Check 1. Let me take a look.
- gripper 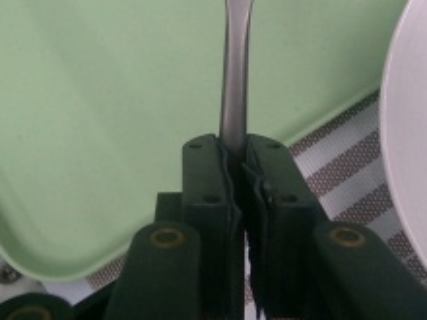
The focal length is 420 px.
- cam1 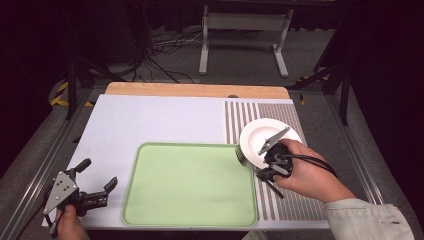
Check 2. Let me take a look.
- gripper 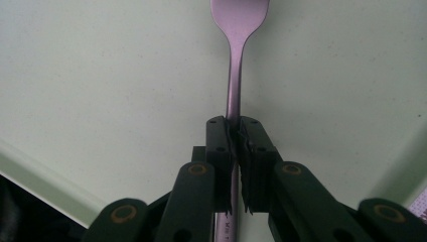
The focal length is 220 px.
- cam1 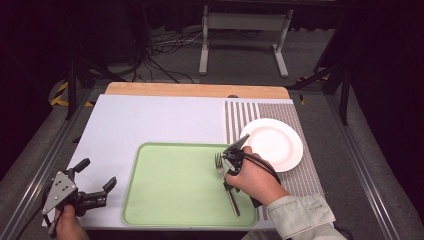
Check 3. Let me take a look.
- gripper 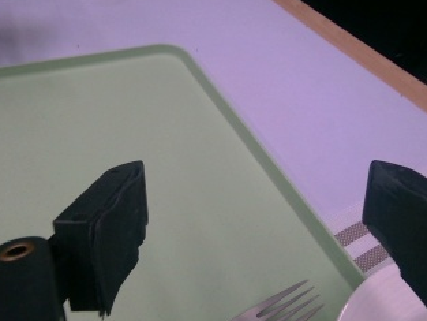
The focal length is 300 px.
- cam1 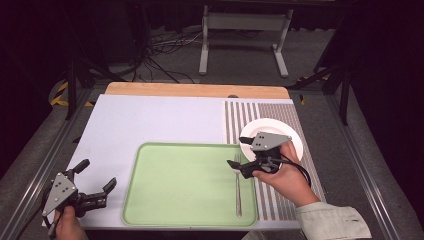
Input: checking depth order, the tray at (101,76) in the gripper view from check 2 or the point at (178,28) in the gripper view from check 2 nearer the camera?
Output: Closer: the point at (178,28) in the gripper view from check 2
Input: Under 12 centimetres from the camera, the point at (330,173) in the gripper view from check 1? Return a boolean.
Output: False
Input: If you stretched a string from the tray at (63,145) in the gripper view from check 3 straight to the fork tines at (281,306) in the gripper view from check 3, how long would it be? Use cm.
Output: Roughly 22.6 centimetres.
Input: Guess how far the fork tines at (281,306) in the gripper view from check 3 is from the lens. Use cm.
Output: I'd say 19.2 centimetres.
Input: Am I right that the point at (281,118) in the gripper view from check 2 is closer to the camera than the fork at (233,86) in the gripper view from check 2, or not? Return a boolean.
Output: False
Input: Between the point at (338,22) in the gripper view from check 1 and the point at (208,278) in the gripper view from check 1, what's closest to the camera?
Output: The point at (208,278) in the gripper view from check 1 is closer to the camera.
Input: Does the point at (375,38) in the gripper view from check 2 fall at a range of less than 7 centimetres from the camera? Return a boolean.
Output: False
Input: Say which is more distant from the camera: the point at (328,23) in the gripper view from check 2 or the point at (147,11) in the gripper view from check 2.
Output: The point at (147,11) in the gripper view from check 2 is deeper.
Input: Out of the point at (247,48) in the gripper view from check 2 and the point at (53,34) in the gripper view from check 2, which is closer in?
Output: The point at (247,48) in the gripper view from check 2 is closer.
